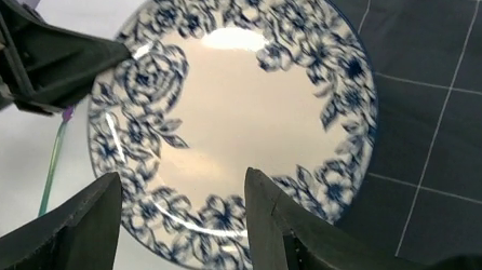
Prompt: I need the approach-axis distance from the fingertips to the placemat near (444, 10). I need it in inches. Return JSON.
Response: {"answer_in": 9.1}

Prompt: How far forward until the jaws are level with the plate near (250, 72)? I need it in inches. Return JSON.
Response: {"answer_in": 5.5}

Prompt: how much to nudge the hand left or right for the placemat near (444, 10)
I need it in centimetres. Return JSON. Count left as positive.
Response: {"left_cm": -22.2}

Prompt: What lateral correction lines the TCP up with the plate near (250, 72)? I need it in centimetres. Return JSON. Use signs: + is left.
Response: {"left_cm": -4.3}

